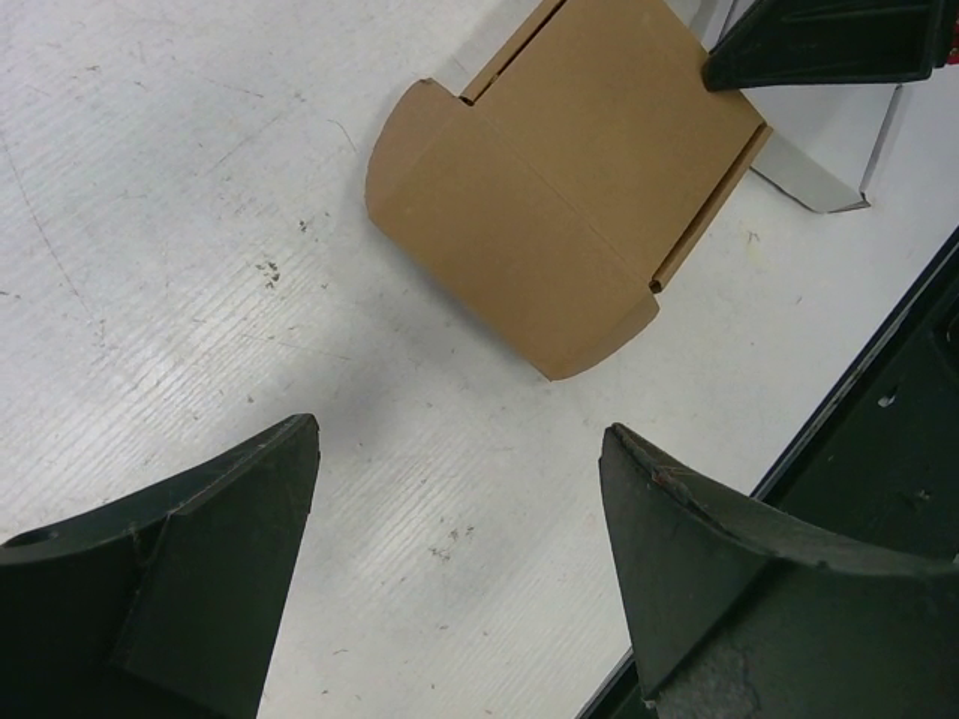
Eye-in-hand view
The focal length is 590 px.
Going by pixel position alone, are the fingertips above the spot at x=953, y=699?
yes

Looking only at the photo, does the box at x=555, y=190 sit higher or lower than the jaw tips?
higher

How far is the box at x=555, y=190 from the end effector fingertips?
12.8 cm

